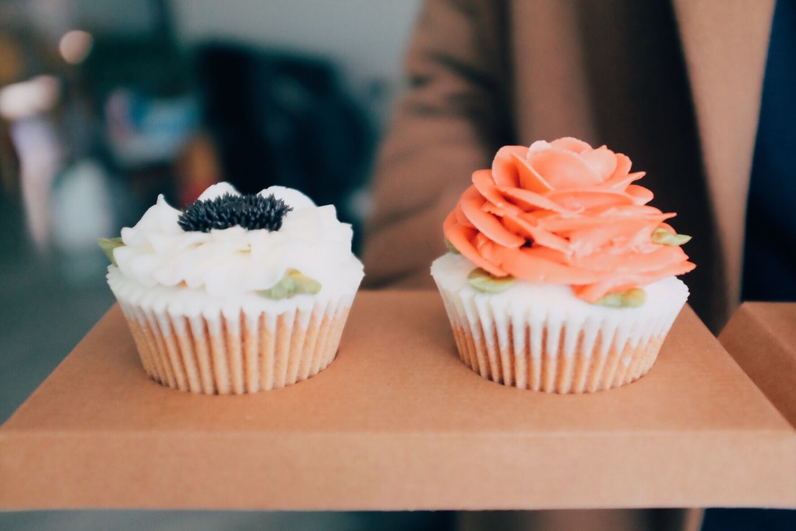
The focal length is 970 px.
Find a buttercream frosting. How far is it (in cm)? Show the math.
Location: (238, 249)
Edges: (114, 254), (350, 244)
Apparent size = √((350 − 114)² + (254 − 244)²) = 236 px
True size ≈ 6.5 cm
Depth = focal length × true size ÷ apparent size = 970 × 6.5 ÷ 236 = 26.7 cm
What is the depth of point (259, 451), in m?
0.24
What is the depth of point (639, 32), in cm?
36.0
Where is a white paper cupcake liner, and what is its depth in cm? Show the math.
Location: (554, 334)
Edges: (451, 322), (661, 343)
Apparent size = √((661 − 451)² + (343 − 322)²) = 211 px
True size ≈ 5.9 cm
Depth = focal length × true size ÷ apparent size = 970 × 5.9 ÷ 211 = 27.1 cm
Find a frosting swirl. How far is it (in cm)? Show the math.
Location: (565, 219)
Edges: (460, 198), (684, 253)
Apparent size = √((684 − 460)² + (253 − 198)²) = 231 px
True size ≈ 6.3 cm
Depth = focal length × true size ÷ apparent size = 970 × 6.3 ÷ 231 = 26.5 cm
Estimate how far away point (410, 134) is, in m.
0.40
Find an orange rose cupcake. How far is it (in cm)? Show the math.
Location: (560, 269)
Edges: (534, 142), (587, 391)
Apparent size = √((587 − 534)² + (391 − 142)²) = 255 px
True size ≈ 7.0 cm
Depth = focal length × true size ÷ apparent size = 970 × 7.0 ÷ 255 = 26.6 cm
